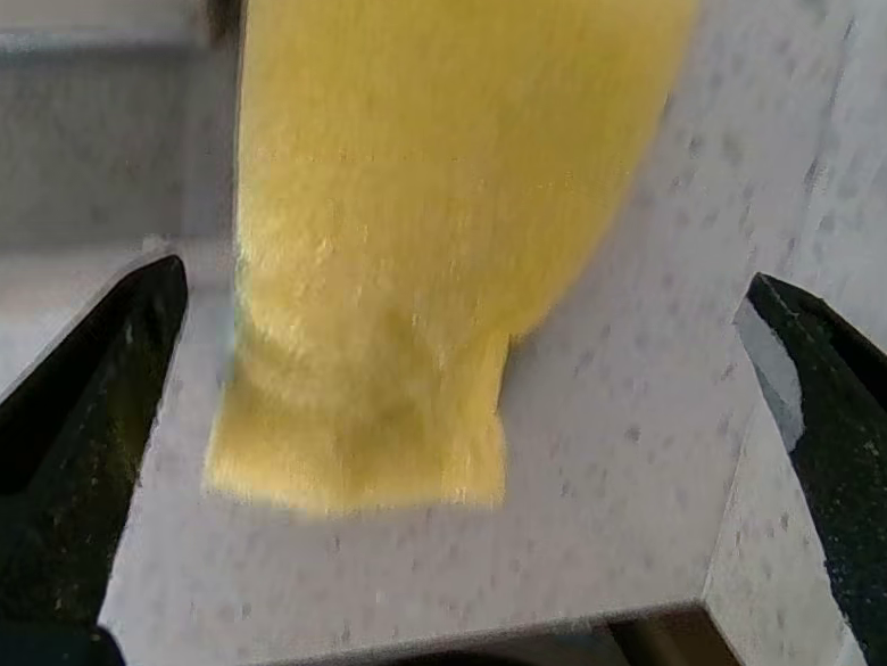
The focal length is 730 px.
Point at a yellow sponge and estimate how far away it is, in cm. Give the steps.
Position in the image: (408, 224)
Opposite edges: (236, 200), (606, 230)
Size in pixels = sqrt((606 - 236)^2 + (230 - 200)^2) = 371 px
Actual size: about 5.7 cm
Depth = focal length * actual size / size in pixels = 730 * 5.7 / 371 = 11.2 cm
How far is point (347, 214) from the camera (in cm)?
10.1
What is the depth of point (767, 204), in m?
0.140
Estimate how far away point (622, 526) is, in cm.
16.6
